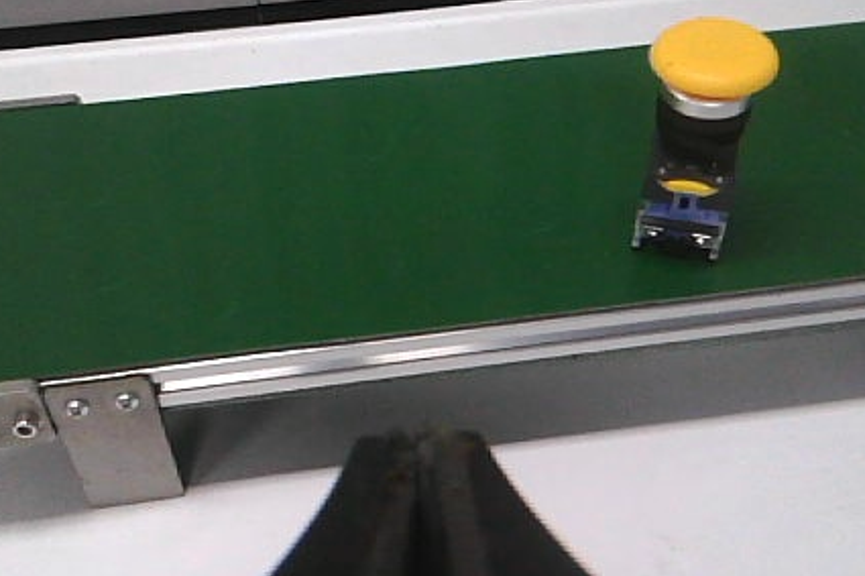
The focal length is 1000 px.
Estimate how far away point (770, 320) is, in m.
0.346
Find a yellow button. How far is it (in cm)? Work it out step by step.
Pixel: (709, 58)
Endpoints: (650, 58), (778, 58)
Apparent size = 778 - 650 = 128 px
Actual size ≈ 3.9 cm
Distance = focal length × actual size / apparent size = 1000 × 3.9 / 128 = 30.5 cm
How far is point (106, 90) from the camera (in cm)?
54.4
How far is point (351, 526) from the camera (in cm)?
9.4
